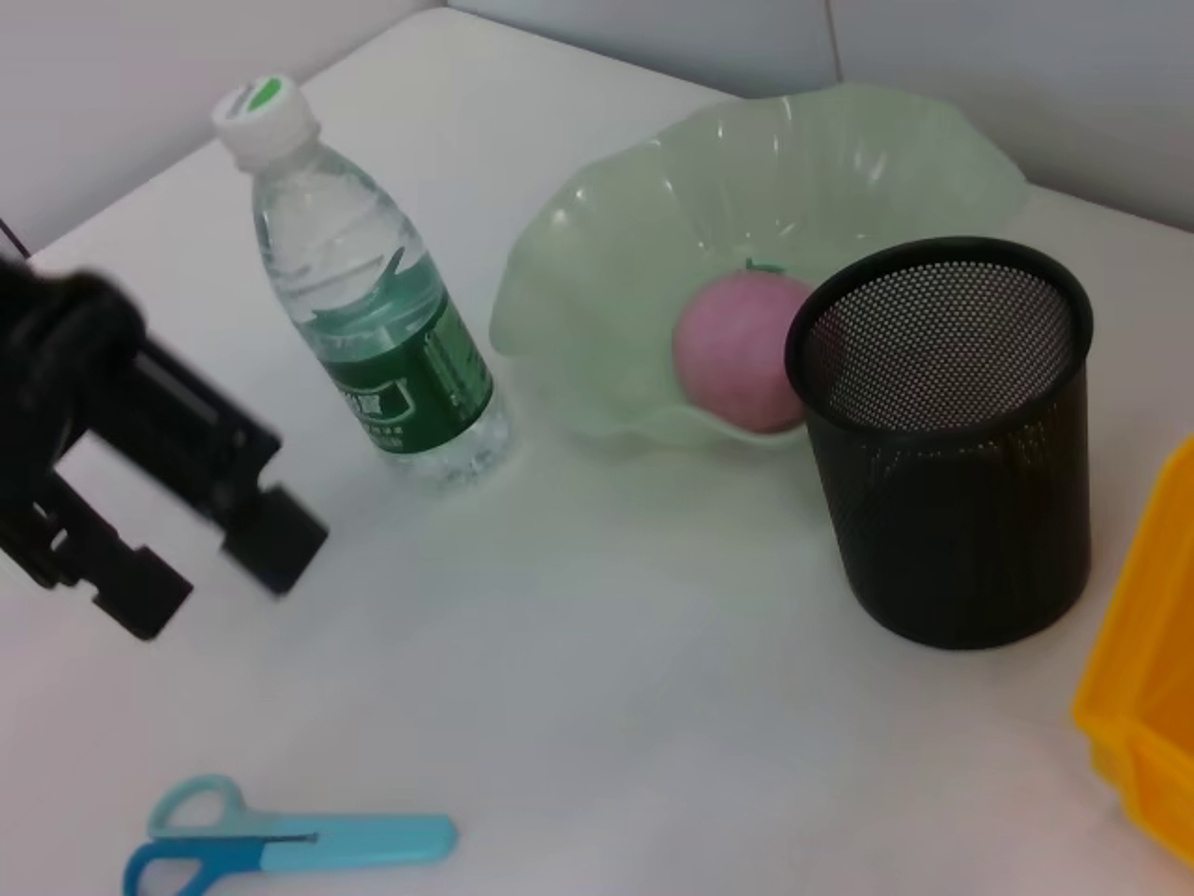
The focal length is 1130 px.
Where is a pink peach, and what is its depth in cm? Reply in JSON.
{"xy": [732, 348], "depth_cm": 42.0}
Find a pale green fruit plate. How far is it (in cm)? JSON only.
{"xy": [616, 224], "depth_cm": 52.8}
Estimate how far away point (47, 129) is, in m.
0.776
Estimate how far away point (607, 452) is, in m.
0.478
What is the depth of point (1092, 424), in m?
0.411
